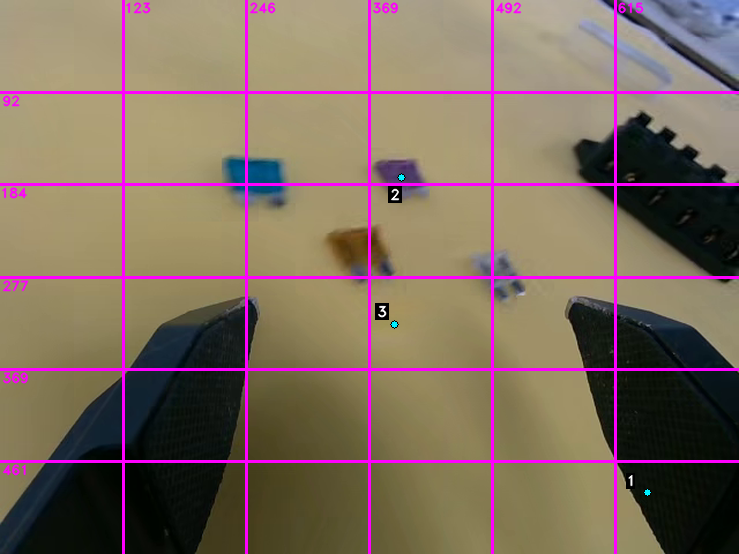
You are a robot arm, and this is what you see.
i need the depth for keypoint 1 It's about 73 millimeters away.
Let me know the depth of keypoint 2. Roughly 190 millimeters from the viewpoint.
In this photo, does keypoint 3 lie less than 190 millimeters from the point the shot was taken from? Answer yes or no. yes
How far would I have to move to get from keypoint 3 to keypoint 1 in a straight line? About 83 millimeters apart.
